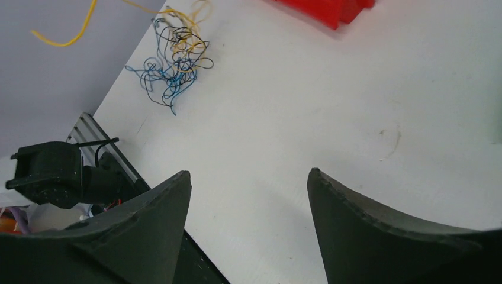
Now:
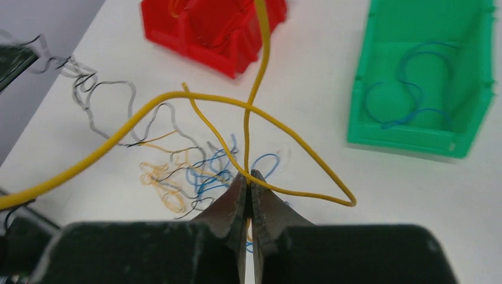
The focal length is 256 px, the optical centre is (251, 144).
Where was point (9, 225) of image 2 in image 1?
[99, 157]
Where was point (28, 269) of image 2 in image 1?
[107, 200]
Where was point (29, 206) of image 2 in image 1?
[115, 144]
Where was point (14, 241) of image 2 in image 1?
[98, 173]
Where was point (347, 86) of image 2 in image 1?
out of view
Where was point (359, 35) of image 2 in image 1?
out of view
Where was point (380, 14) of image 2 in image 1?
out of view
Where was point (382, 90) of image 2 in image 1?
out of view
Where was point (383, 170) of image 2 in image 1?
out of view
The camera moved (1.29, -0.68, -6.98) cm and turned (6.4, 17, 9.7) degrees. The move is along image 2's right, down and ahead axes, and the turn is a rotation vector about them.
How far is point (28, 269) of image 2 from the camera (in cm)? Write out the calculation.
In image 1: (107, 200)
Lens distortion: small
Without the rotation = (107, 200) rotated by (-6.4, -17, -9.7) degrees = (-8, 289)
Disparity in x = -8 - 28 = -36 px
Pixels from centre = -8 - 251 = -259 px
Depth = (focal length · move right - pixels from centre · move ahead) / disparity = (256 · 1.29 - (-259) · (-6.98)) / (-36) = (330.24 - 1807.82) / (-36) = -1477.58 / (-36) = 41.0 cm
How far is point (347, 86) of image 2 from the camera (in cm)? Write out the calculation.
In image 1: out of view, so can't triangulate
Depth ≈ 36.4 cm
